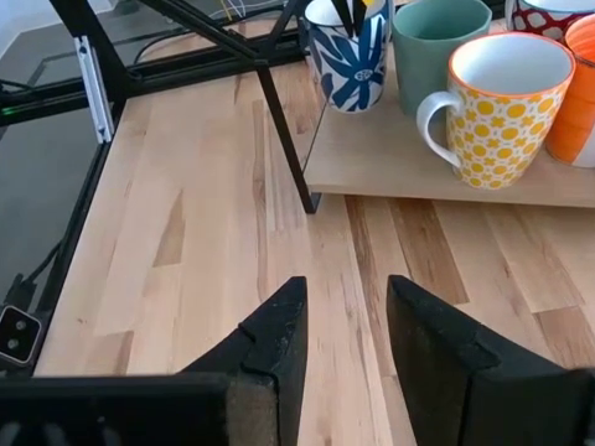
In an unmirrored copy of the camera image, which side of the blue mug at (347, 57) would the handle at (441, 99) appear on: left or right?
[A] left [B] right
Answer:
[B]
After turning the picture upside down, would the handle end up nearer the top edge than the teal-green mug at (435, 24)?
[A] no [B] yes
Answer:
[B]
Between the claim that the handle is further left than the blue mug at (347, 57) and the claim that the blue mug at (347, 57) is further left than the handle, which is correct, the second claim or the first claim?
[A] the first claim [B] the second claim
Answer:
[B]
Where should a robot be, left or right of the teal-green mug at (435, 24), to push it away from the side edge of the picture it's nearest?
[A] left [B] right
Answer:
[B]
